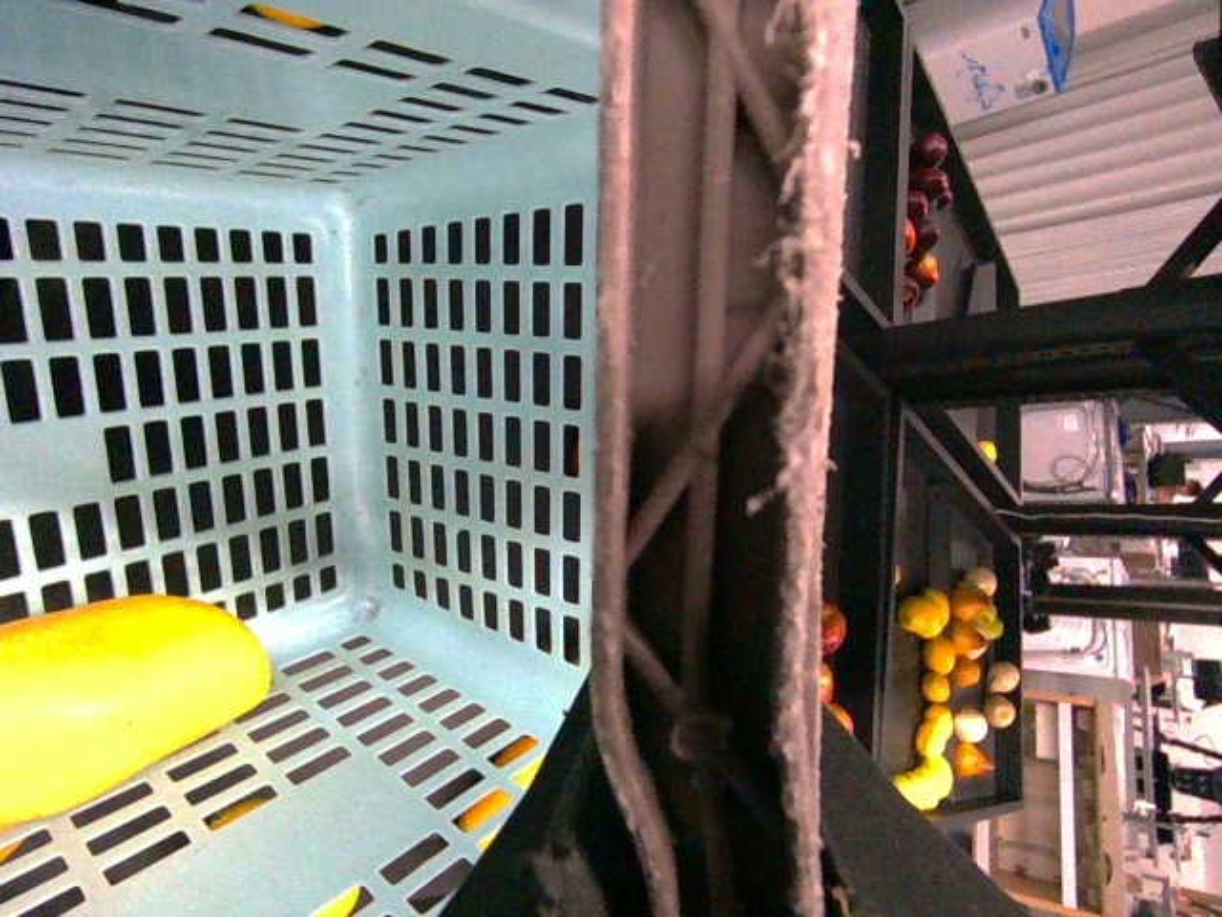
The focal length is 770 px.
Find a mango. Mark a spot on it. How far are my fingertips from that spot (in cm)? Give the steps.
Where the fingertips would meet: pixel (677, 629), depth ≈ 10.2 cm
Mango: pixel (115, 705), depth ≈ 25.2 cm
Forward = object depth - fingertip depth = 25.2 - 10.2 = 15.0 cm
Right of the fingertips ≈ -17.4 cm
Down from the fingertips ≈ 5.8 cm
Straight-line distance = sqrt(forward^2 + right^2 + down^2) = sqrt(15.0^2 + (-17.4)^2 + 5.8^2) = 23.7 cm
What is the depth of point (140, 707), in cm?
25.8
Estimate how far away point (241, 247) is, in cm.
30.7
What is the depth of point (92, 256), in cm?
26.7
